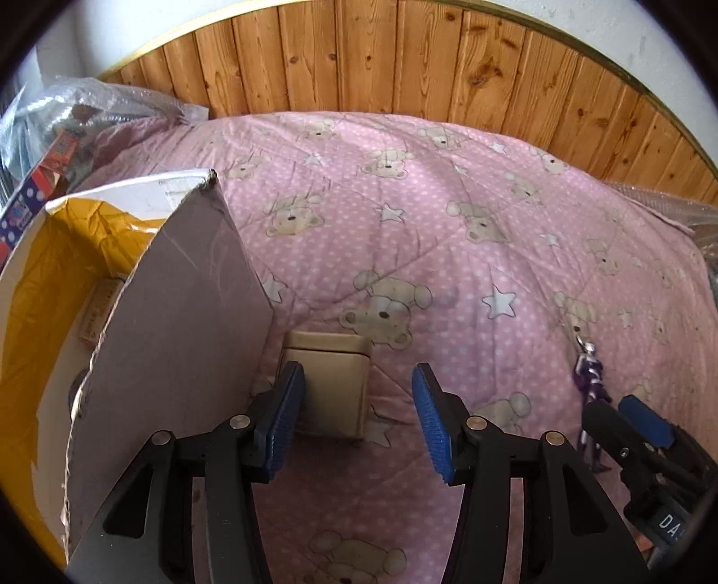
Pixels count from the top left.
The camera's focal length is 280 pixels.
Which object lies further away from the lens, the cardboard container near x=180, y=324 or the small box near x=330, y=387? The small box
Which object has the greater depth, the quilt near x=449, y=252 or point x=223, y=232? The quilt near x=449, y=252
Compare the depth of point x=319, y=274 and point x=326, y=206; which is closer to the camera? Point x=319, y=274
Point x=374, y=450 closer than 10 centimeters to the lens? No
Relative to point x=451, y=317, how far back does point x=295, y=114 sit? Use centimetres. 18.2 centimeters
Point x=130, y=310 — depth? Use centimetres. 6.4 centimeters
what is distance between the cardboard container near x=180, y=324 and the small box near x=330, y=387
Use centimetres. 7.2 centimeters
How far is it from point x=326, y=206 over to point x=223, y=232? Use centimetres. 15.9 centimeters
